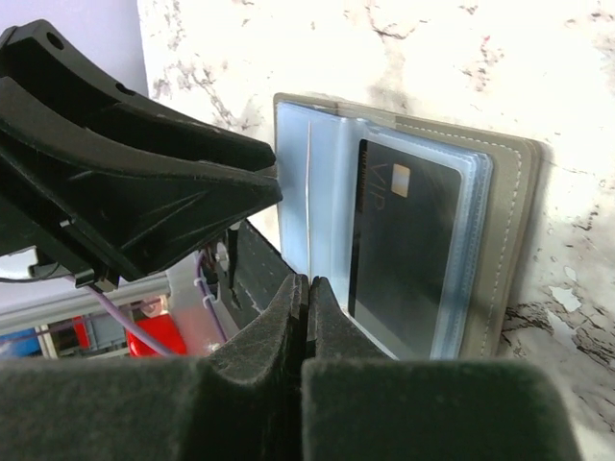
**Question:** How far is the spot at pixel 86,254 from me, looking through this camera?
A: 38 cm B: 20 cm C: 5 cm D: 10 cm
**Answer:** B

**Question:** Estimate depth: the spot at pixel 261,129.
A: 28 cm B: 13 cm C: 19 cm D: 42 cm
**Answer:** A

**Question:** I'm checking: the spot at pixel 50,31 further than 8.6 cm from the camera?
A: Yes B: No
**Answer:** A

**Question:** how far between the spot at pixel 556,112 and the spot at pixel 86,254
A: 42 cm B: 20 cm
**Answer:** B

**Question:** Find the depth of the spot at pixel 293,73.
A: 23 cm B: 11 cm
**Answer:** A

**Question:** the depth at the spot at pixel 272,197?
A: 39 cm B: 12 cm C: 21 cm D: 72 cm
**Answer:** C

